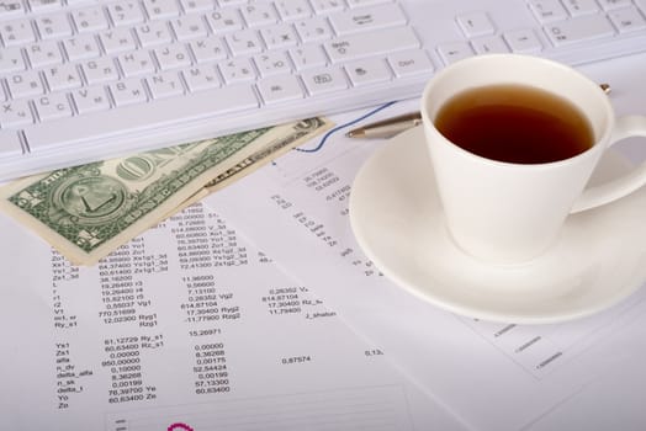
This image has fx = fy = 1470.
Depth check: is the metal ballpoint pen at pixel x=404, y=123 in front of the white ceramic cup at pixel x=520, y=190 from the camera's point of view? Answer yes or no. No.
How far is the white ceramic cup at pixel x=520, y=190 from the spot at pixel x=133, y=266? 7.0 inches.
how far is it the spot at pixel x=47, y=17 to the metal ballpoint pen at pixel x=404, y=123 7.4 inches.
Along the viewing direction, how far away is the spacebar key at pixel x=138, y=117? 27.6 inches.
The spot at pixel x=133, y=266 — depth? 26.0 inches.
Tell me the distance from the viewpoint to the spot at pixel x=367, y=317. 25.2 inches.
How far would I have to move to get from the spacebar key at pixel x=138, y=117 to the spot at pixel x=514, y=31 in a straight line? 7.6 inches.
